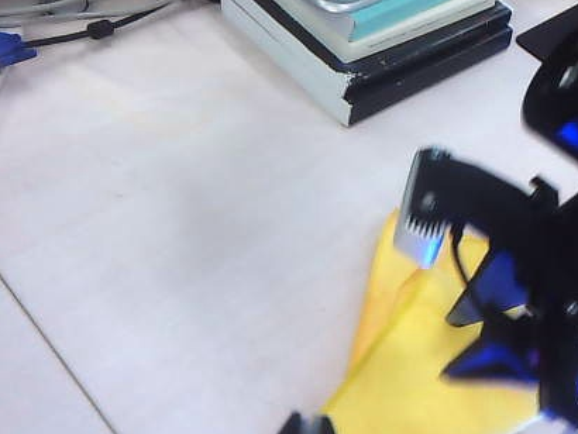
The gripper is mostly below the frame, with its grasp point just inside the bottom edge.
the rag at (403, 407) left/right from fingers (m): right: 0.03
fingertips to the rag at (403, 407) along approach axis (m): 0.24
